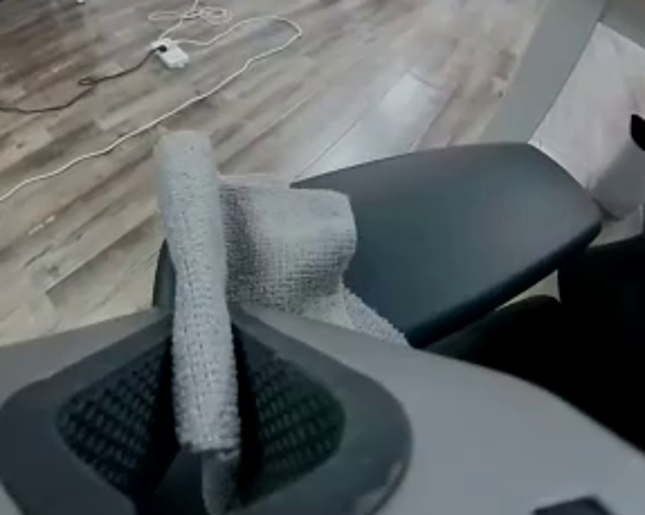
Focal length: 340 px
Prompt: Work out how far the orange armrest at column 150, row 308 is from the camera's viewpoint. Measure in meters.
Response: No orange armrest in view

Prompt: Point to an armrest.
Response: column 464, row 217

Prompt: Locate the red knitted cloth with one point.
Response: Not in the image

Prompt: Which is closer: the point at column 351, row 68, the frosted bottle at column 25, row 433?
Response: Frosted bottle not found

